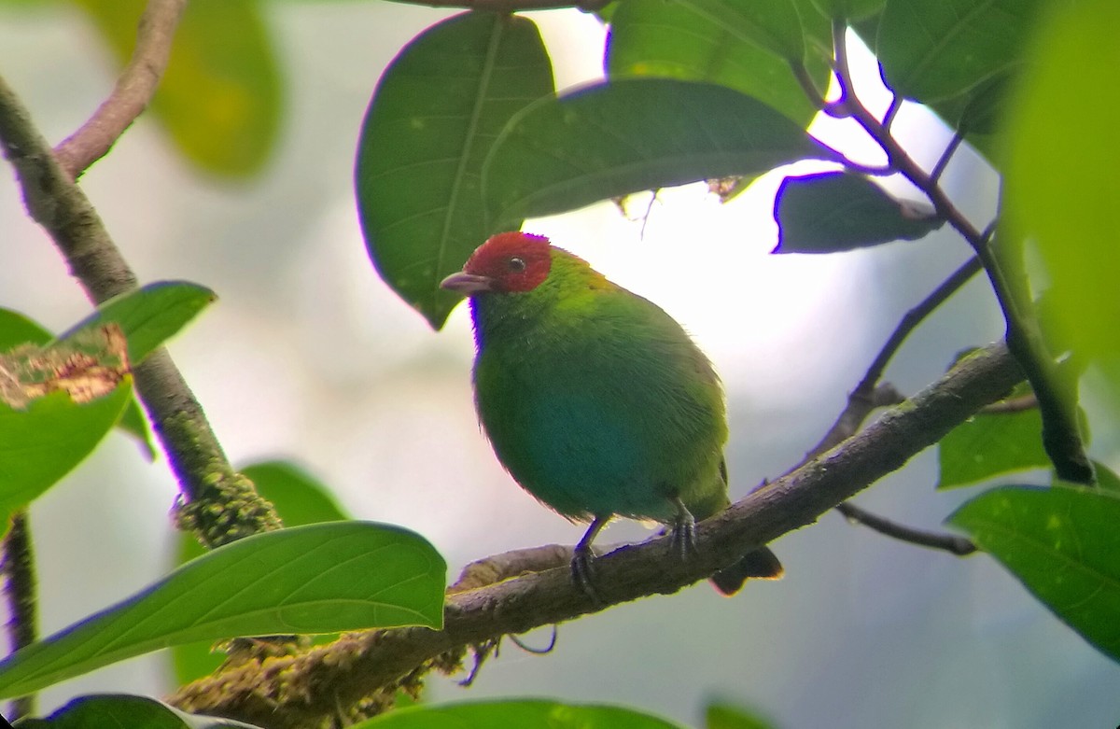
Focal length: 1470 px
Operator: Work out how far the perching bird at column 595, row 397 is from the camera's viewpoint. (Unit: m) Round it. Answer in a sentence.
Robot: The camera is separated from the perching bird at column 595, row 397 by 0.41 m.
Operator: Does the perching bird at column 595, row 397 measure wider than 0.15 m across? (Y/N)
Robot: N
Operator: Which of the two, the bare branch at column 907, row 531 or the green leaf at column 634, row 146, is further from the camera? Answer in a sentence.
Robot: Looking at the bare branch at column 907, row 531 and the green leaf at column 634, row 146, the one further back is the bare branch.
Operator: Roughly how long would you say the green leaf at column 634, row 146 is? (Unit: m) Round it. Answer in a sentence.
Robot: A ruler laid along the green leaf at column 634, row 146 would read about 0.08 m.
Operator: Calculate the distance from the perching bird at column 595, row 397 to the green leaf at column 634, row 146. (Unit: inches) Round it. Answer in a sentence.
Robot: Measured point to point, the perching bird at column 595, row 397 and the green leaf at column 634, row 146 are 4 in apart.
